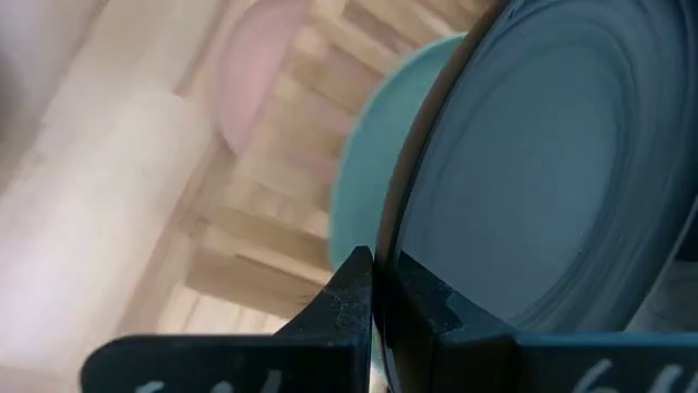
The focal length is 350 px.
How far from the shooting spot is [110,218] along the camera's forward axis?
11.31 inches

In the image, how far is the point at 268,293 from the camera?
0.568 feet

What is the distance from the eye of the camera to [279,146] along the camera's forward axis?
0.17m

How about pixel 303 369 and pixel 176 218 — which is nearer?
pixel 303 369

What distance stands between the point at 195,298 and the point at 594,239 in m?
0.30

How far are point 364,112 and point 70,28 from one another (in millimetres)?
254

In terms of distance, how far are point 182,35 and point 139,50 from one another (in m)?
0.04

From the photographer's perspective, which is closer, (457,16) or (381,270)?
(381,270)

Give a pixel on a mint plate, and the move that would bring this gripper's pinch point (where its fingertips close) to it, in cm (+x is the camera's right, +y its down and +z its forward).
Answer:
[364,187], offset (0.0, -2.5, 8.4)

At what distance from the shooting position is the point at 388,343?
92mm

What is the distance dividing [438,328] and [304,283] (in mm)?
127

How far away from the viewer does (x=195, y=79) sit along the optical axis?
31.1 cm

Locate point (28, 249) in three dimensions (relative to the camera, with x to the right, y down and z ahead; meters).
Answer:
(-0.241, 0.038, 0.266)

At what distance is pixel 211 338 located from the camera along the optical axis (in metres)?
0.04

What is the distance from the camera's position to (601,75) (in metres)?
0.14

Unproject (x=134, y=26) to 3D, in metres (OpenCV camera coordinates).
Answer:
(-0.175, -0.143, 0.291)

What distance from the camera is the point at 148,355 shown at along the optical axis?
0.115 ft
